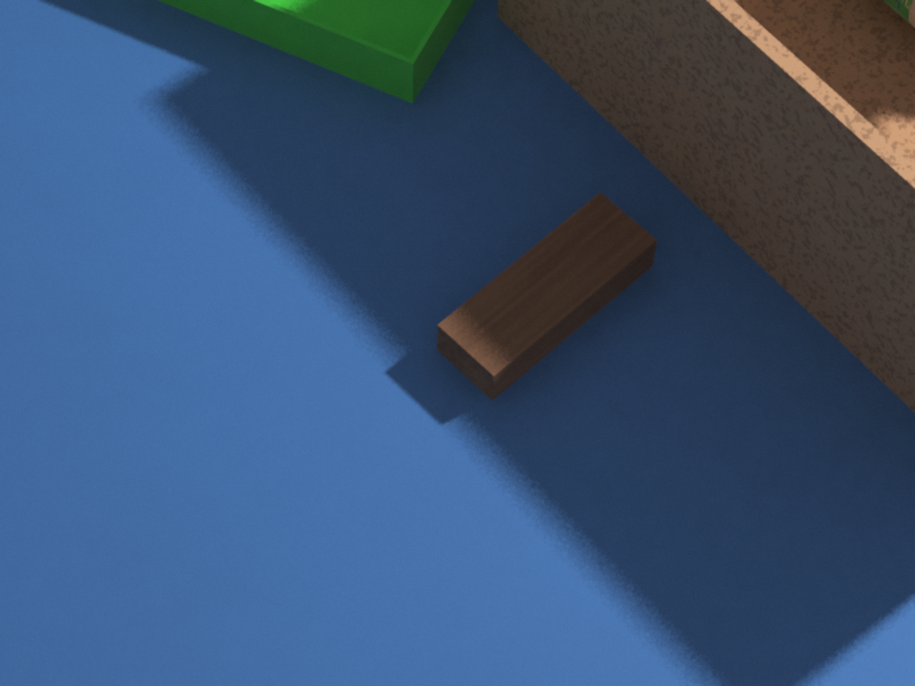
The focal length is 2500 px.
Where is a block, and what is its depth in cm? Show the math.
Pixel: (545, 296)
Opposite edges: (458, 368), (633, 221)
Size in pixels = sqrt((633 - 458)**2 + (368 - 221)**2) = 229 px
True size ~ 9.1 cm
Distance = focal length * true size / size in pixels = 2500 * 9.1 / 229 = 99.3 cm
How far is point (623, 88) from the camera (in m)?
0.993
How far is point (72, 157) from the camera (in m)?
1.006
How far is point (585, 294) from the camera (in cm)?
95.6
